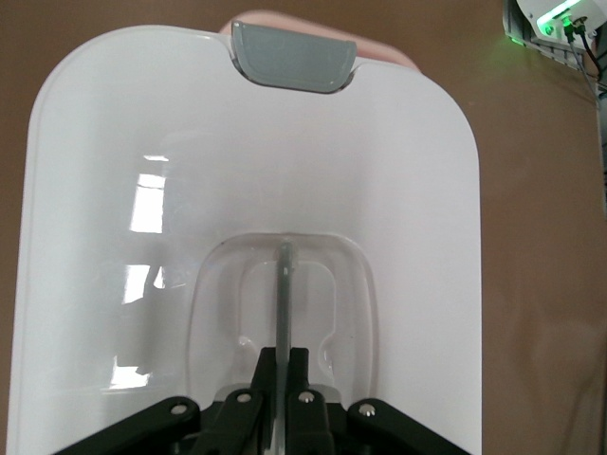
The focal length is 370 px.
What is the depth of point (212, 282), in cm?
18.6
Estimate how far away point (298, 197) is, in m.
0.19
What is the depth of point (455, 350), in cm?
19.3
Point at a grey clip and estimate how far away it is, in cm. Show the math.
Position in the image: (283, 59)
Endpoints: (233, 49), (350, 71)
Size in the image = sqrt((350 - 233)^2 + (71 - 49)^2) = 119 px
True size ≈ 5.7 cm
Depth = focal length * true size / size in the image = 370 * 5.7 / 119 = 17.7 cm
